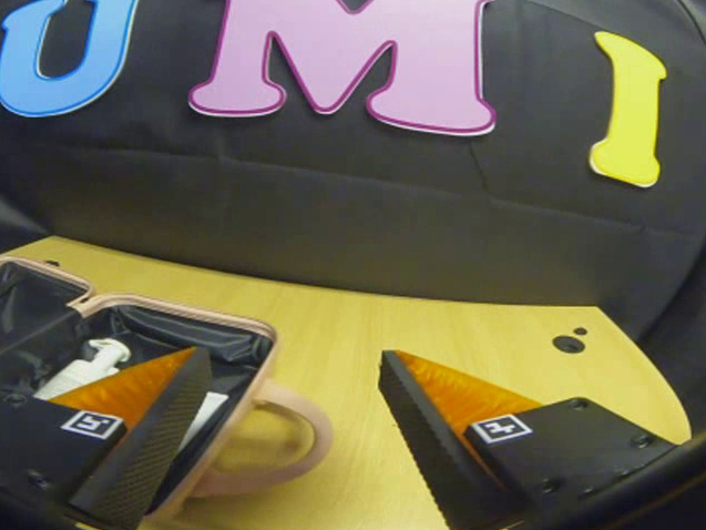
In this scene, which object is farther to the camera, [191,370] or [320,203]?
[320,203]

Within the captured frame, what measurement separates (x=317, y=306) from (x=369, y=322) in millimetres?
76

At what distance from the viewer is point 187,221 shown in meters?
0.444

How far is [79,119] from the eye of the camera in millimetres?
330

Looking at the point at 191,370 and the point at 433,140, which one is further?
the point at 433,140

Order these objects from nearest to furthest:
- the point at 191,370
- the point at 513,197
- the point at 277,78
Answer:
1. the point at 191,370
2. the point at 277,78
3. the point at 513,197

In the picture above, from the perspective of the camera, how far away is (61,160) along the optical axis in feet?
1.232

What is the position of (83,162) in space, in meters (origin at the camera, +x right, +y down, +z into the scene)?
(-0.423, -0.183, 0.379)

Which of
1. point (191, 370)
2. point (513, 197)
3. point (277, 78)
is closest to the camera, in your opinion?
point (191, 370)

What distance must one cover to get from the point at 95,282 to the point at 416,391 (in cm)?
51.9

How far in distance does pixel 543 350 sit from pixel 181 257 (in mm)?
584

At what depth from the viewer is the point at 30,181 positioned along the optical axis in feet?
1.321

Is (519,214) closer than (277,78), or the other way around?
(277,78)

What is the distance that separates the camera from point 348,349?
1.259ft

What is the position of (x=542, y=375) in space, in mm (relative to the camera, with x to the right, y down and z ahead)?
(256, 165, 354)

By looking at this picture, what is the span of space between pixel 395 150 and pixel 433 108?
0.076 m

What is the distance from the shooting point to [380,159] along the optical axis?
377mm

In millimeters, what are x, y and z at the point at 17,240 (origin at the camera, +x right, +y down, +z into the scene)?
(-803, -50, 485)

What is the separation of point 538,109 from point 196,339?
50.3cm

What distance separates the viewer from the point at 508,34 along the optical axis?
267mm

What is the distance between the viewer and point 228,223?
0.442 meters

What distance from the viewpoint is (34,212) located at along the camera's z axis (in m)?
0.453

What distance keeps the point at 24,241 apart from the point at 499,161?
97.7cm
